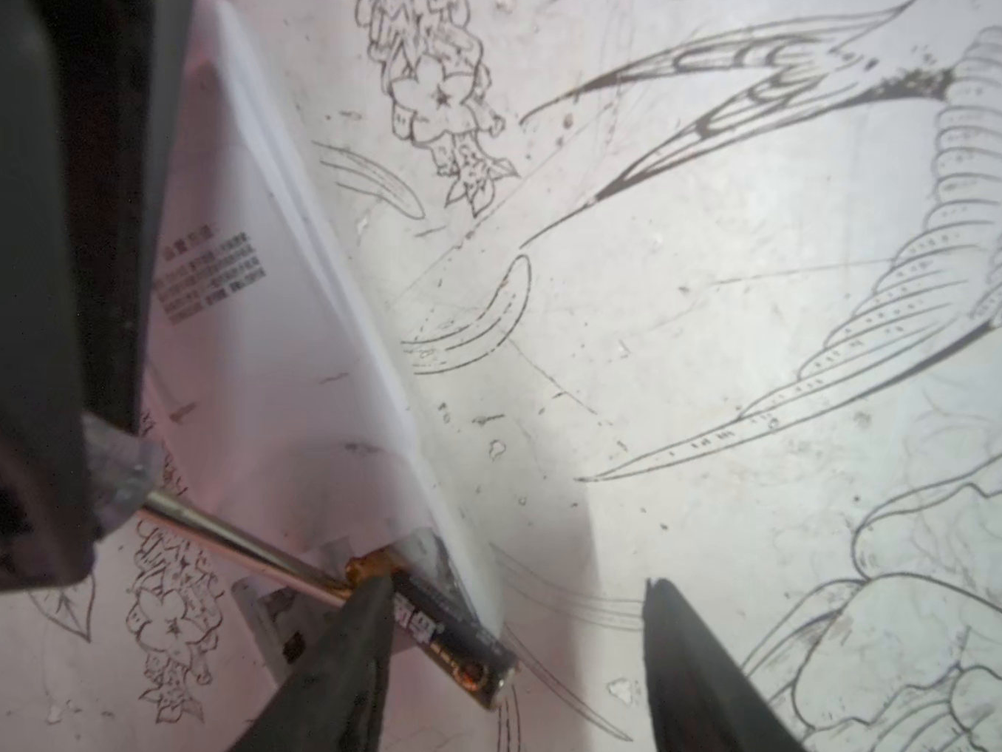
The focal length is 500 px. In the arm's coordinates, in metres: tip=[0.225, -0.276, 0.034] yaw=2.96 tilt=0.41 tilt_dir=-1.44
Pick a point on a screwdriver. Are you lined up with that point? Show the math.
Screwdriver: pixel (242, 543)
Spot straight below the gripper: (526, 538)
Error right in the image ≈ -0.052 m
Error up in the image ≈ 0.011 m
Image right, in the arm's axes = (cos(yaw), sin(yaw)) = (cos(2.96), sin(2.96)) = (-0.984, 0.181)
Image up, in the arm's axes = (-sin(yaw), cos(yaw)) = (-0.181, -0.984)
Move = error right * image right + error up * image up = -0.052 * (-0.984, 0.181) + 0.011 * (-0.181, -0.984) = (0.049, -0.020) m
Goal = tip + move = (0.225, -0.276) + (0.049, -0.020) = (0.274, -0.296) m
Distance to move = sqrt(0.049^2 + (-0.020)^2) = 0.053 m
Lined up (within 0.02 m)? 0.053 >= 0.02, so no
